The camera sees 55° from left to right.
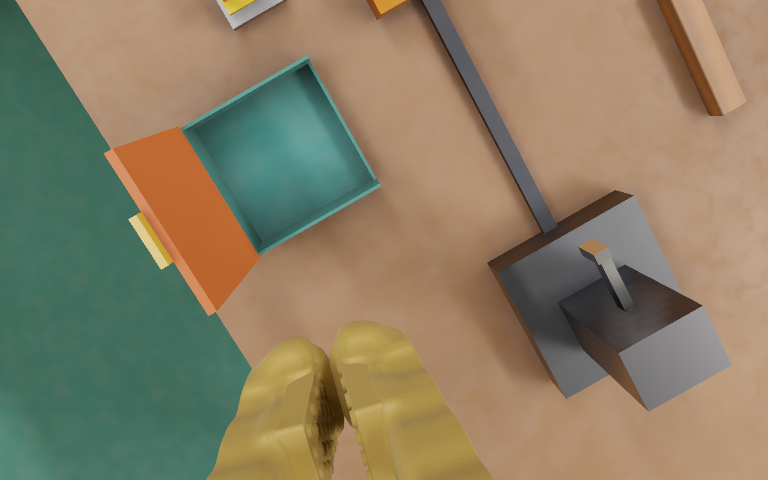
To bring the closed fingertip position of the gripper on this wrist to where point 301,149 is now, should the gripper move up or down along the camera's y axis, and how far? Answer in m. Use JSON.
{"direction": "up", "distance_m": 0.127}

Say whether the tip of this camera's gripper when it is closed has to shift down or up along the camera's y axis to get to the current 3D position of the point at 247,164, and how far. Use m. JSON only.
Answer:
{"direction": "up", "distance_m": 0.111}

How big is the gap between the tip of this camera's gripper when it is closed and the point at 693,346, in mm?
519

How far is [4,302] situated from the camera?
58.31 inches

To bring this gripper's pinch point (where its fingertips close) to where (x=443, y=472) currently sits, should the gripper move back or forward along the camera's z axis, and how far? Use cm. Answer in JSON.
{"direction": "back", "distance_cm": 6.1}

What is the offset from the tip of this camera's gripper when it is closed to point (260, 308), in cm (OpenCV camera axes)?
(-12.2, 4.0, 62.0)

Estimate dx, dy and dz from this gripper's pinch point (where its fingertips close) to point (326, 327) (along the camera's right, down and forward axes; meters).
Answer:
(-0.052, 0.062, 0.629)

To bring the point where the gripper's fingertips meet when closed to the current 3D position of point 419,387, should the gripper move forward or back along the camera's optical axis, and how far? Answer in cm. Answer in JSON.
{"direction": "back", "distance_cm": 3.2}

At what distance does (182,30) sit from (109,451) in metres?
1.120

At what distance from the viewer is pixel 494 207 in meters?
0.791

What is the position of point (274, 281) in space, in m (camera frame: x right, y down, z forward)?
(-0.117, 0.044, 0.785)

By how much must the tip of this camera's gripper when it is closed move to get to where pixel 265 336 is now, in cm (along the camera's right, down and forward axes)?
(-11.8, 7.1, 62.6)

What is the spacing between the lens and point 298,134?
2.479 ft

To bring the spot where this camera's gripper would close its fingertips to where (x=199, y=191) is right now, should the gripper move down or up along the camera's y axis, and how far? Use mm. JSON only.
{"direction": "up", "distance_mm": 76}

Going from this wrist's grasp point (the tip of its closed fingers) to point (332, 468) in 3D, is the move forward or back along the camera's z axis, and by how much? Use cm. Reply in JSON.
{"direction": "back", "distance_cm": 2.4}

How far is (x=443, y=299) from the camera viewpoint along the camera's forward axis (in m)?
0.804

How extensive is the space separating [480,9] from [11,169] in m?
1.078

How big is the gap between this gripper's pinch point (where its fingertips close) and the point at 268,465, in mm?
46

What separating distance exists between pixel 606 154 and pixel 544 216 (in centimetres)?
9.6

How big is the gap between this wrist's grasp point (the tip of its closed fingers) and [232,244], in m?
0.506
